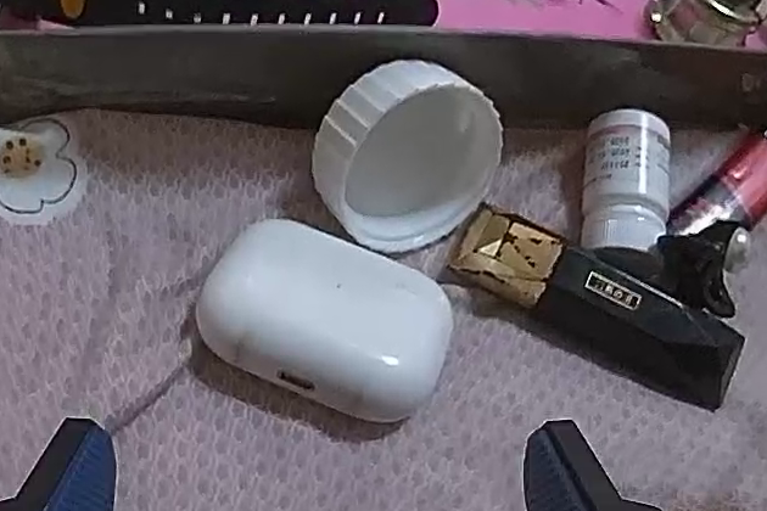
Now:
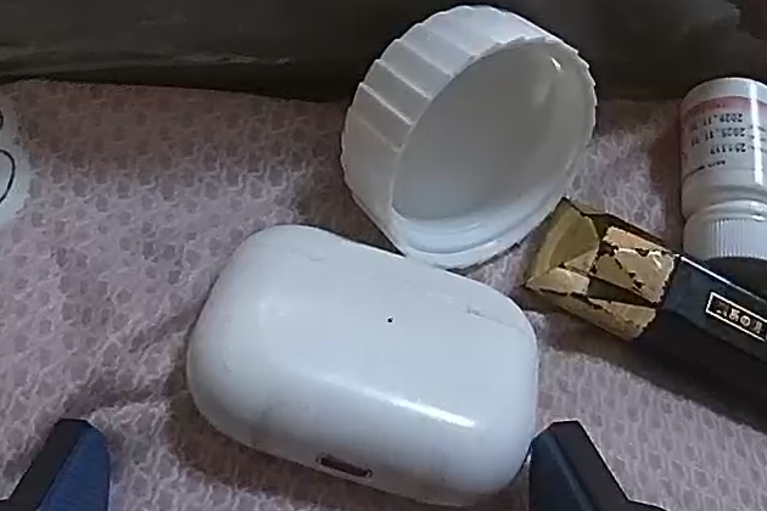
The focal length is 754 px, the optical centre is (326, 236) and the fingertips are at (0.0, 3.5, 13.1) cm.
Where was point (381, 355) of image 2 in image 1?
[331, 312]
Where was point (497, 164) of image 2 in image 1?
[429, 177]
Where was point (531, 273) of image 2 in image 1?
[456, 257]
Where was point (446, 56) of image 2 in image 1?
[382, 98]
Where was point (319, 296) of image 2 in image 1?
[290, 269]
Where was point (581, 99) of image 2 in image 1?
[491, 129]
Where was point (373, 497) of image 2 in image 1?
[326, 411]
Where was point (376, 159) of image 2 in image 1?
[333, 171]
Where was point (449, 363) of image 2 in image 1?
[381, 320]
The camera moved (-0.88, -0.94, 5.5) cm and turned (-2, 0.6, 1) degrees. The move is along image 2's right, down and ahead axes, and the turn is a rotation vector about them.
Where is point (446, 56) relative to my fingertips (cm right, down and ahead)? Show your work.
In image 1: (382, 98)
Lens distortion: small
With the camera's turn undone = (382, 98) rotated by (2, -0.6, -1) degrees = (372, 70)
Parallax in x = 372 - 446 = -74 px
Pixels from centre = 372 - 326 = 46 px
Depth = (focal length × move right - pixels from centre × move ahead) / parallax = (754 × (-0.88) - 46 × 5.5) / (-74) = (-663.52 - 253) / (-74) = -916.52 / (-74) = 12.4 cm
Right of the camera = (x - centre x) × depth / focal length = (446 - 326) × 12.4 / 754 = 2.0 cm
Down from the camera = (y - centre y) × depth / focal length = (56 - 236) × 12.4 / 754 = -3.0 cm
From the fingertips = (right, down, depth) - fingertips = (2.0, -3.0, 12.4) - (0.0, 3.5, 13.1) = (2.0, -6.5, -0.7) cm
Is that point where the fingertips would close? no
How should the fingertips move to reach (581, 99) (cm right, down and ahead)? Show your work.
In image 1: (491, 129)
Lens distortion: too large to triangulate
Depth by eye ≈ 13.1 cm
Right of the camera ≈ 4.7 cm
Down from the camera ≈ -2.5 cm
From the fingertips = (right, down, depth) - fingertips = (4.7, -2.5, 13.1) - (0.0, 3.5, 13.1) = (4.7, -6.0, 0.0) cm
Is that point where the fingertips would close? no
